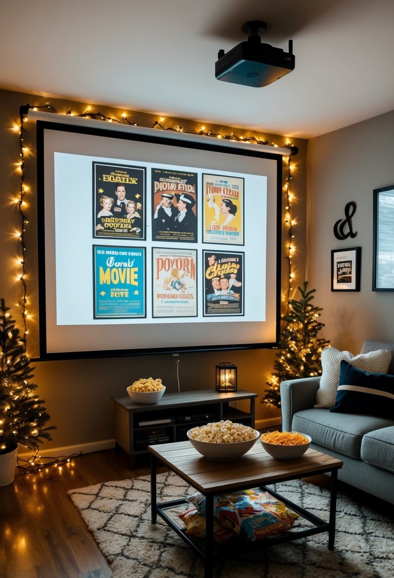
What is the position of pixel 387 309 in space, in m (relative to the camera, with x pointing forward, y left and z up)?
(4.16, -1.60, -0.17)

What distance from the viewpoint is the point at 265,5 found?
259 centimetres

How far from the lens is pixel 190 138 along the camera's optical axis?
4.30 metres

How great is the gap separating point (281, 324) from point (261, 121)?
1.93 metres

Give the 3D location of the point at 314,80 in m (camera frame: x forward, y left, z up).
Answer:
(3.49, -0.83, 1.47)

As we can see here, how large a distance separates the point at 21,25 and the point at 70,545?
283 cm

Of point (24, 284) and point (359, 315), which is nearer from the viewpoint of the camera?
point (24, 284)

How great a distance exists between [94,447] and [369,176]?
10.7ft

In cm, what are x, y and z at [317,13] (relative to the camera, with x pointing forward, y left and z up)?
(264, -64, 146)

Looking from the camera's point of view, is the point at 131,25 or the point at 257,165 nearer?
the point at 131,25

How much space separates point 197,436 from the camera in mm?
2533

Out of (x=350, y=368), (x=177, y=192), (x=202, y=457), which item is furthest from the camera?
(x=177, y=192)

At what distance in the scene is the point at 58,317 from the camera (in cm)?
385

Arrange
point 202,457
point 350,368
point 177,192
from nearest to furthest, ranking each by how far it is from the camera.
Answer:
point 202,457 → point 350,368 → point 177,192

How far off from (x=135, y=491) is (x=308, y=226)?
3105 millimetres

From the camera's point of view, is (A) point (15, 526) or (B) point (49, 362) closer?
(A) point (15, 526)

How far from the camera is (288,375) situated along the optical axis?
177 inches

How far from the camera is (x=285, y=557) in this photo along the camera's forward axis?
2.46 meters

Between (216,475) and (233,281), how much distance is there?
2.42 m

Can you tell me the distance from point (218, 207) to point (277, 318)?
3.99 feet

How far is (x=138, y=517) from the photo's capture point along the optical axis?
9.37ft

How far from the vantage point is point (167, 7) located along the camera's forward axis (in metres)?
2.59

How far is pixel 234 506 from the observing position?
2.53m
